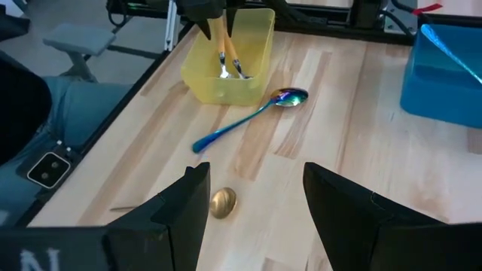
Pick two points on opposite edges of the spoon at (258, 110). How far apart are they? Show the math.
Actual size: about 18.5 cm
Edges: (198, 140), (302, 89)
Size in pixels = sqrt((302 - 198)^2 + (140 - 89)^2) = 116 px
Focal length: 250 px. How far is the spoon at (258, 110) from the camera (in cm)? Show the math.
Distance = focal length * actual size / size in pixels = 250 * 18.5 / 116 = 39.9 cm
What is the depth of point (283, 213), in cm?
29.7
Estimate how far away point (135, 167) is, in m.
0.367
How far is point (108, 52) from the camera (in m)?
2.071
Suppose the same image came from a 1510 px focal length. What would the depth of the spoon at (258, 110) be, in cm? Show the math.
Distance = focal length * actual size / size in pixels = 1510 * 18.5 / 116 = 240.8 cm
